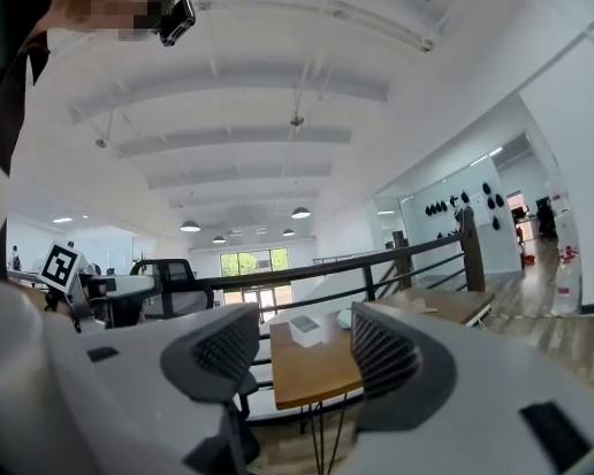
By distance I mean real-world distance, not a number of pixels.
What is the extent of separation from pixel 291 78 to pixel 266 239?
5709 millimetres

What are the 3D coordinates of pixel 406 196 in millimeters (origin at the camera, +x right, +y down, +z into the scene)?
(3193, -1152, 4397)

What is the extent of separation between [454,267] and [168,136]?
6967mm

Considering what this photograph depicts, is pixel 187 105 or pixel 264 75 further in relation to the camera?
pixel 187 105

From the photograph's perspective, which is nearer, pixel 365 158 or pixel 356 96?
pixel 356 96

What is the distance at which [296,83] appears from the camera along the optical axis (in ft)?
6.509

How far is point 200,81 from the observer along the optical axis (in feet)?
5.639

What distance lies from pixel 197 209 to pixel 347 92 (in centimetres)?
589.8

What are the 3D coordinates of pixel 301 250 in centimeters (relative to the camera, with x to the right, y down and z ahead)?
(16.9, 54.2, 736.8)

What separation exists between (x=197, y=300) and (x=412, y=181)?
16.798ft

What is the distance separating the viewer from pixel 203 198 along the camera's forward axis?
528.0cm

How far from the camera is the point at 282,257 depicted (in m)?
6.845

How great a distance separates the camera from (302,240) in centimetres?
739.0

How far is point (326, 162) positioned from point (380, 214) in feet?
6.954

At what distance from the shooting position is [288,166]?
4527 mm

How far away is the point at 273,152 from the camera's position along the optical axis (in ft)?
12.854

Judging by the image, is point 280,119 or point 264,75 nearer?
point 264,75

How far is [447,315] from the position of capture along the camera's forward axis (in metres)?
0.546

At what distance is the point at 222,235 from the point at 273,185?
10.340 ft

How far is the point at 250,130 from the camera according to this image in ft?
10.529

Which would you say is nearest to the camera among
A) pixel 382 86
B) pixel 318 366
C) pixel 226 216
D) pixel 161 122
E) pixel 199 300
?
pixel 318 366

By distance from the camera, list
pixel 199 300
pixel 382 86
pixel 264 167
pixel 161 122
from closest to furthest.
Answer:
pixel 199 300 → pixel 382 86 → pixel 161 122 → pixel 264 167

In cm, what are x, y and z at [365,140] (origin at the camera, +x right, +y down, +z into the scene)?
(145.0, -203.1, 316.6)
